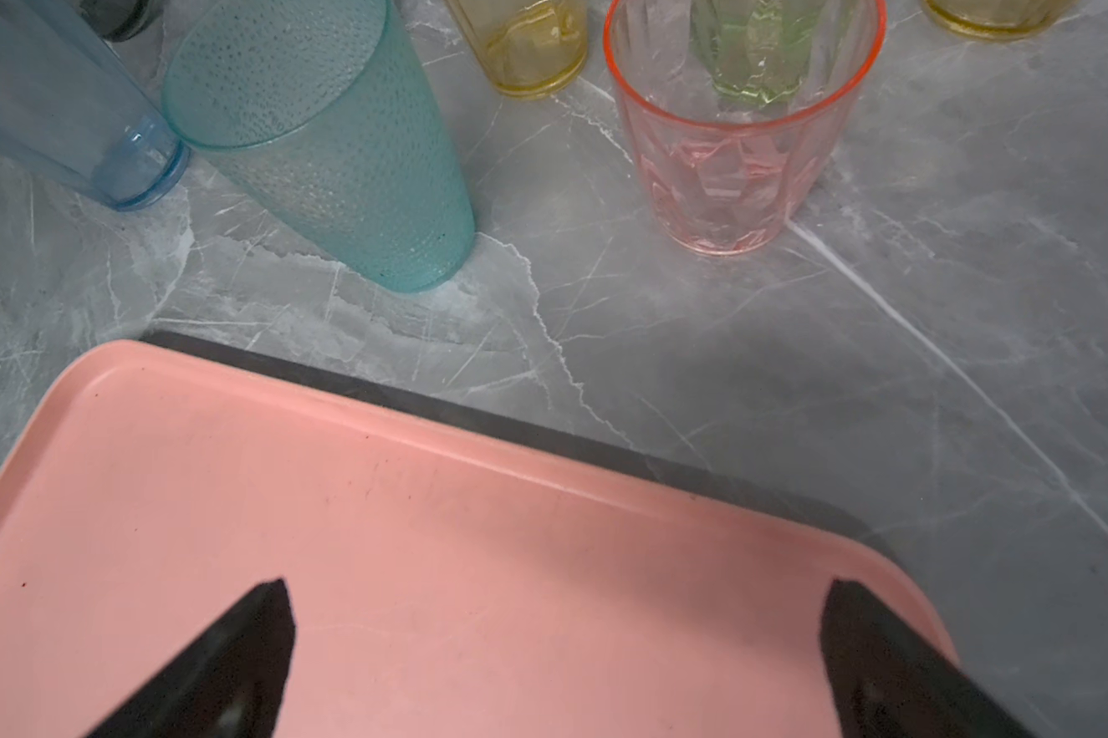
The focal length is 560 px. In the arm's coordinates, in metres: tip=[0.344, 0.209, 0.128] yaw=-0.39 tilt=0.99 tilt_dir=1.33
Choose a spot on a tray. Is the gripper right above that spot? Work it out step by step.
Tray: pixel (556, 625)
Spot straight below the gripper: (621, 619)
Gap right in the image ≈ -0.022 m
Gap up in the image ≈ -0.002 m
Image right, in the arm's axes = (cos(yaw), sin(yaw)) = (cos(-0.39), sin(-0.39)) = (0.925, -0.380)
Image up, in the arm's axes = (-sin(yaw), cos(yaw)) = (0.380, 0.925)
Move = gap right × image right + gap up × image up = -0.022 × (0.925, -0.380) + (-0.002) × (0.380, 0.925) = (-0.021, 0.007) m
Goal = tip + move = (0.344, 0.209) + (-0.021, 0.007) = (0.323, 0.216) m
Distance to move = √((-0.021)² + 0.007²) = 0.022 m
Lined up (within 0.02 m)? 0.022 ≥ 0.02, so no
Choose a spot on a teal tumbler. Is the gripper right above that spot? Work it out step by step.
Teal tumbler: pixel (373, 186)
Spot straight below the gripper: (621, 619)
Gap right in the image ≈ -0.066 m
Gap up in the image ≈ 0.121 m
Image right, in the arm's axes = (cos(yaw), sin(yaw)) = (cos(-0.39), sin(-0.39)) = (0.925, -0.380)
Image up, in the arm's axes = (-sin(yaw), cos(yaw)) = (0.380, 0.925)
Move = gap right × image right + gap up × image up = -0.066 × (0.925, -0.380) + 0.121 × (0.380, 0.925) = (-0.015, 0.137) m
Goal = tip + move = (0.344, 0.209) + (-0.015, 0.137) = (0.329, 0.346) m
Distance to move = √((-0.015)² + 0.137²) = 0.138 m
Lined up (within 0.02 m)? 0.138 ≥ 0.02, so no
